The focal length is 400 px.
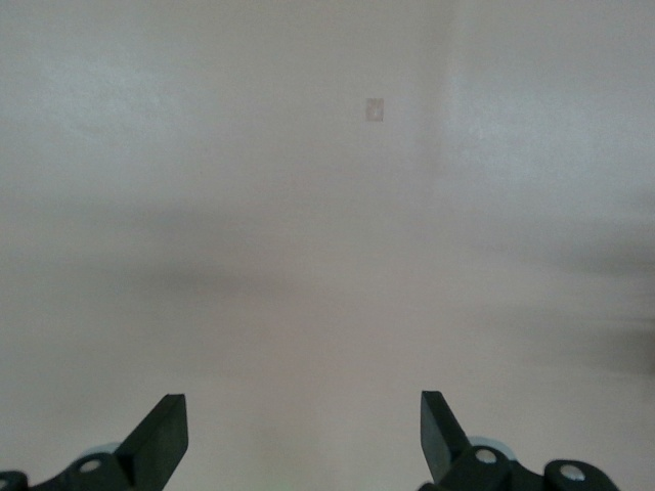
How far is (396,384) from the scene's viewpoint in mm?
607

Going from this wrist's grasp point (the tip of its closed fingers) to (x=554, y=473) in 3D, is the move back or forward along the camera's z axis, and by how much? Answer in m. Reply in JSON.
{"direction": "back", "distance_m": 0.069}

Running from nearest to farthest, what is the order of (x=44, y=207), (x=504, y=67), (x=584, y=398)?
(x=504, y=67) → (x=44, y=207) → (x=584, y=398)

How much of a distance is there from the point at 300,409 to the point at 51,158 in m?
0.51

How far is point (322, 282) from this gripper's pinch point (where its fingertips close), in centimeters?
41.4

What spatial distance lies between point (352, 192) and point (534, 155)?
0.831 feet

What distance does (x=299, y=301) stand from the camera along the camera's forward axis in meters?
0.58

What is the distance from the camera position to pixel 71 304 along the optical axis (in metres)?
0.59

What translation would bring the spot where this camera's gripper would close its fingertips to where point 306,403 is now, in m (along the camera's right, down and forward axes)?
(-0.027, 0.177, 0.451)

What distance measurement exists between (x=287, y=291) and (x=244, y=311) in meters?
0.07

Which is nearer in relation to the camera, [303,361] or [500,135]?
[500,135]

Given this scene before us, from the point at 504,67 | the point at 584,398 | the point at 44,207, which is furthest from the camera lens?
the point at 584,398

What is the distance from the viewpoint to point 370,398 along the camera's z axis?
0.61 meters

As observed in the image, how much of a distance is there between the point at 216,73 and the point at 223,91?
25 mm

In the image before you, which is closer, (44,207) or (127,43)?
(127,43)

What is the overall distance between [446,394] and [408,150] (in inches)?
14.60

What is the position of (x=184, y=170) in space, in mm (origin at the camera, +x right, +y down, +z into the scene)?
(-203, -111, 549)

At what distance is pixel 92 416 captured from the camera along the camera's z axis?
626 mm

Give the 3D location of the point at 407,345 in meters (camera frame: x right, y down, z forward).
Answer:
(0.116, 0.143, 0.595)

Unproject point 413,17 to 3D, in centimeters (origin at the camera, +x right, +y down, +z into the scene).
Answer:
(10.7, -29.9, 50.6)

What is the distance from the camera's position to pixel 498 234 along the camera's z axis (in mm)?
560

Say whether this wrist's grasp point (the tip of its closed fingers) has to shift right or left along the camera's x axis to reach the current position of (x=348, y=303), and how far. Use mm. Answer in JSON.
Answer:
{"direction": "right", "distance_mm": 36}

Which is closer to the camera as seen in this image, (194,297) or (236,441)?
(194,297)

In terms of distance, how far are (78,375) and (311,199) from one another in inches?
17.98

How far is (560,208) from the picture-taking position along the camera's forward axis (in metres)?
0.55

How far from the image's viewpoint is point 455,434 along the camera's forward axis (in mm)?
116

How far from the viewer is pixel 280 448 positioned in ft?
2.07
